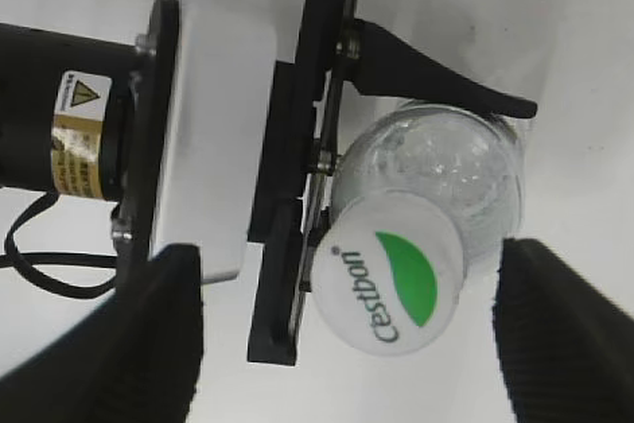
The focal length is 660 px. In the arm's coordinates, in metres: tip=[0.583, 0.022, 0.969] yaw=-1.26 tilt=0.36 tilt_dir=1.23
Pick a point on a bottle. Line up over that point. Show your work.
Bottle: pixel (424, 228)
Spot straight below the gripper: (360, 275)
Offset right in the image ≈ 0.011 m
Offset up in the image ≈ 0.009 m
Image right, in the arm's axes = (cos(yaw), sin(yaw)) = (cos(-1.26), sin(-1.26)) = (0.306, -0.952)
Image up, in the arm's axes = (-sin(yaw), cos(yaw)) = (0.952, 0.306)
Move = offset right × image right + offset up × image up = 0.011 × (0.306, -0.952) + 0.009 × (0.952, 0.306) = (0.012, -0.008) m
New position = tip + move = (0.583, 0.022) + (0.012, -0.008) = (0.595, 0.014) m
Distance to move = √(0.012² + (-0.008)²) = 0.014 m
Lined up before moving (within 0.02 m)? 0.014 < 0.02, so yes
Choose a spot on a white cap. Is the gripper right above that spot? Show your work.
White cap: pixel (388, 263)
Spot straight below the gripper: (360, 275)
Offset right in the image ≈ 0.005 m
Offset up in the image ≈ 0.003 m
Image right, in the arm's axes = (cos(yaw), sin(yaw)) = (cos(-1.26), sin(-1.26)) = (0.306, -0.952)
Image up, in the arm's axes = (-sin(yaw), cos(yaw)) = (0.952, 0.306)
Move = offset right × image right + offset up × image up = 0.005 × (0.306, -0.952) + 0.003 × (0.952, 0.306) = (0.004, -0.004) m
New position = tip + move = (0.583, 0.022) + (0.004, -0.004) = (0.587, 0.018) m
Distance to move = √(0.004² + (-0.004)²) = 0.006 m
Lined up (within 0.02 m)? 0.006 < 0.02, so yes
